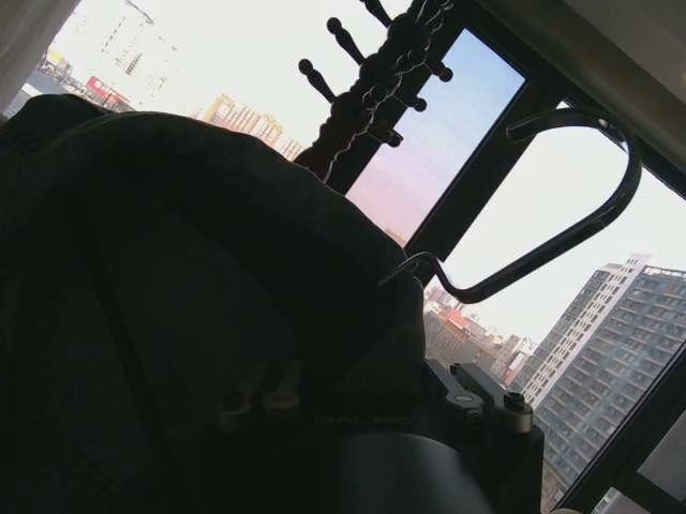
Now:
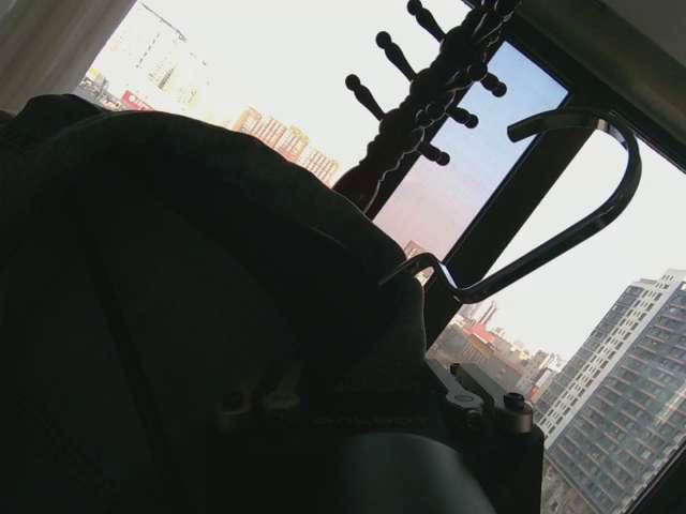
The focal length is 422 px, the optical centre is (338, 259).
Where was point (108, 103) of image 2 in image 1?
[72, 88]
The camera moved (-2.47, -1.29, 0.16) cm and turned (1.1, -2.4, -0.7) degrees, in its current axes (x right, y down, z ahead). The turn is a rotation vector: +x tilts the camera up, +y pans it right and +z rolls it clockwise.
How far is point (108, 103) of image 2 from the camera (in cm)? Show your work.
Match in image 1: (72, 88)
Lens distortion: small
With the camera's turn undone = (72, 88) rotated by (-1.1, 2.4, 0.7) degrees = (100, 98)
Shift in x = 100 − 108 = -8 px, too small to triangulate
Depth ≈ 132.2 cm
